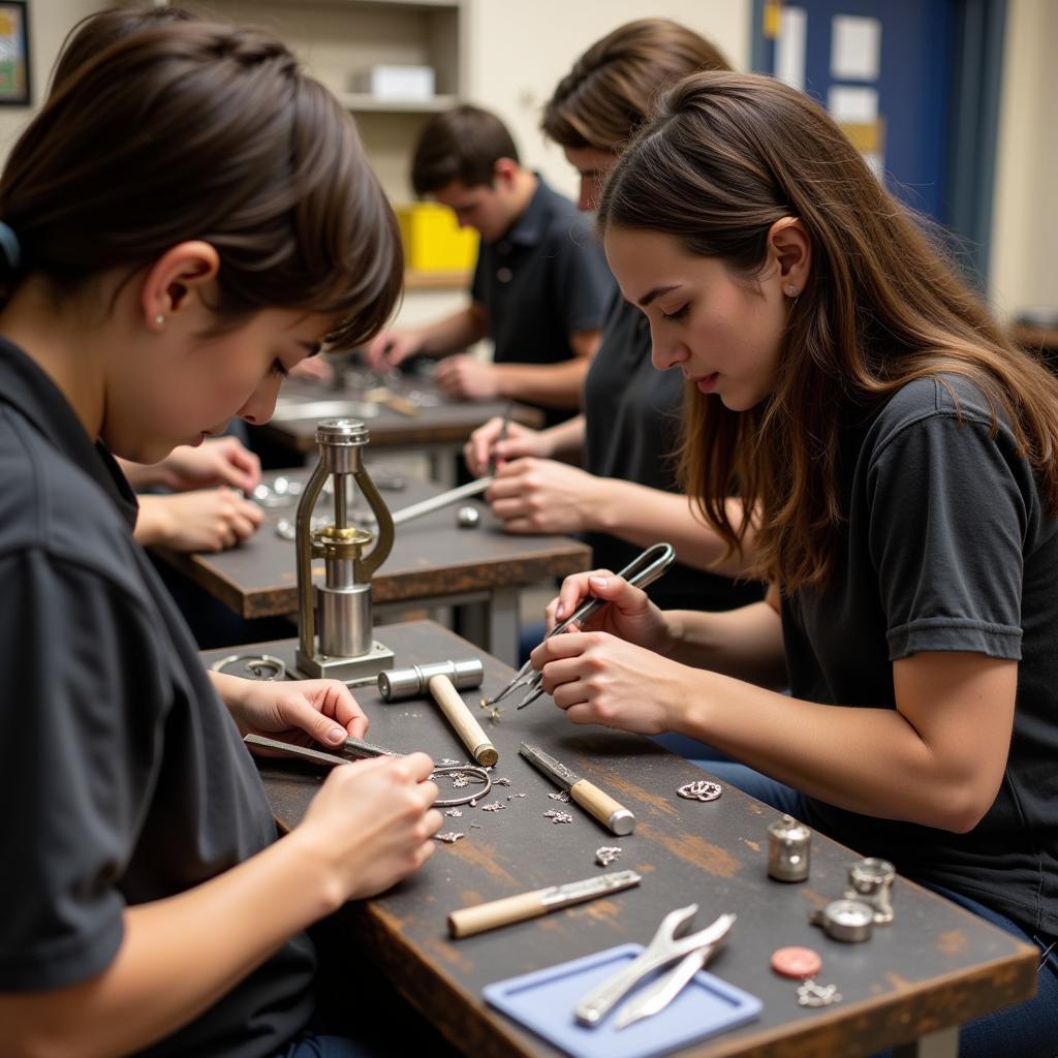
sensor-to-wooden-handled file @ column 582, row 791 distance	1.34 m
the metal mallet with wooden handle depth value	1.49 m
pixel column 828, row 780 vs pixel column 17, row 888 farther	pixel column 828, row 780
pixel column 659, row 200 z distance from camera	1.48 m
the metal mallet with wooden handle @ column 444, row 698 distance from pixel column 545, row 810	0.18 m
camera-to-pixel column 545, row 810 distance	1.34 m
